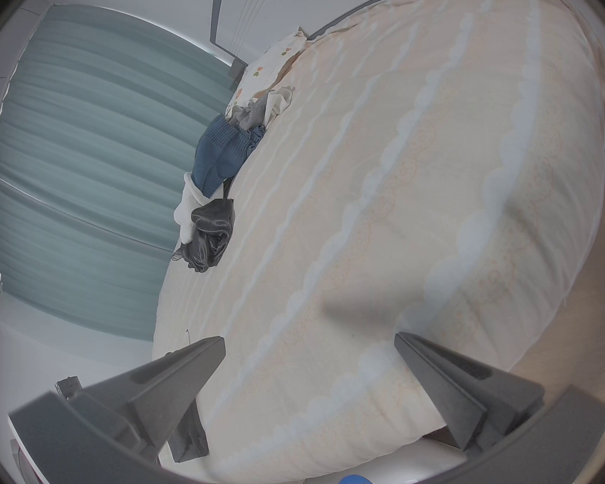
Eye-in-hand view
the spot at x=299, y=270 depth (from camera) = 16.3 cm
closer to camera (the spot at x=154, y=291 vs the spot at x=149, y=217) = the spot at x=149, y=217
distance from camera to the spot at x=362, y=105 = 17.1 cm
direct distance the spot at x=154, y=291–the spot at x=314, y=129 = 237.5 cm
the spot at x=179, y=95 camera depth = 108.1 cm
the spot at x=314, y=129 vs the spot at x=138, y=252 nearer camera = the spot at x=314, y=129
